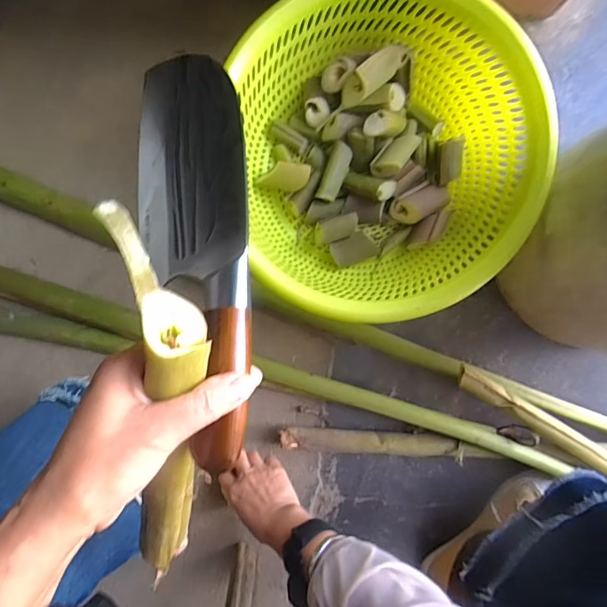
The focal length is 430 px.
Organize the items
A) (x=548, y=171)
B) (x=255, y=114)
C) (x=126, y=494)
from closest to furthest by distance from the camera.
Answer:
(x=126, y=494), (x=548, y=171), (x=255, y=114)

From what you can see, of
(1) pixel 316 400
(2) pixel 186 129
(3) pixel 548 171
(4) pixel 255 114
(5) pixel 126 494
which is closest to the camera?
(5) pixel 126 494

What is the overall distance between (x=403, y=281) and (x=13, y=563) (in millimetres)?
476

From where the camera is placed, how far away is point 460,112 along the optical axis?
56.8 cm

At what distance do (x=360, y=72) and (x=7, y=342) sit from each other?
62.3 cm

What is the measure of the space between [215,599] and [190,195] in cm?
63.0

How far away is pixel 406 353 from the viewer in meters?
0.573

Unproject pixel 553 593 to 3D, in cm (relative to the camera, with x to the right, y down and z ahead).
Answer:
(25.6, 30.0, 46.2)

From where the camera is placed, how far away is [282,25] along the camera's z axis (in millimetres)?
466

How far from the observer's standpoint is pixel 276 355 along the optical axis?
0.606 m

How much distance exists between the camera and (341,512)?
0.619 metres

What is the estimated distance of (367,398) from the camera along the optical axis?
1.872 feet

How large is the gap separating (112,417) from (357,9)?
0.508 meters

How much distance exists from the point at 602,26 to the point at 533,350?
0.433 m

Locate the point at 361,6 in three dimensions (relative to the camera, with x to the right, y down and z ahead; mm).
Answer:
(62, -330, 491)

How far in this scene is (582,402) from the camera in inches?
24.51

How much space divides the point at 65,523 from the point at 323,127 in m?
0.517

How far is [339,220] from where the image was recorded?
55.2cm

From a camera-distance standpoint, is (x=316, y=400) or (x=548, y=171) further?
(x=316, y=400)

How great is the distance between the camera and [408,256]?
59.7 cm

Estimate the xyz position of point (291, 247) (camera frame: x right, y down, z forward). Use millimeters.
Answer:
(-19, -75, 584)

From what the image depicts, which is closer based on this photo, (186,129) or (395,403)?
(186,129)

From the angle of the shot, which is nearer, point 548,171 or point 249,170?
point 548,171
